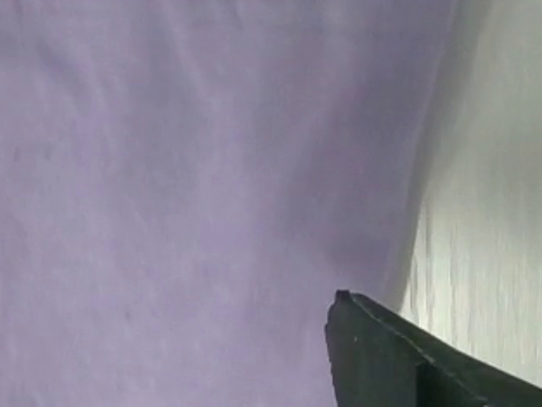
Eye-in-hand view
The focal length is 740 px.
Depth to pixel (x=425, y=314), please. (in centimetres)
Pixel (x=425, y=314) sits about 19.8 cm away.
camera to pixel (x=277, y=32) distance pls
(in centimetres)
It's 20.2 cm away.
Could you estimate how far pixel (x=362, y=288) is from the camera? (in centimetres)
It's 20.5 cm away.
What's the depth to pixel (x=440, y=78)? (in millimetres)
185 mm or so.
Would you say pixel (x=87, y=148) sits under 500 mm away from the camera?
Yep
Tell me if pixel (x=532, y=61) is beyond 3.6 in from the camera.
Yep
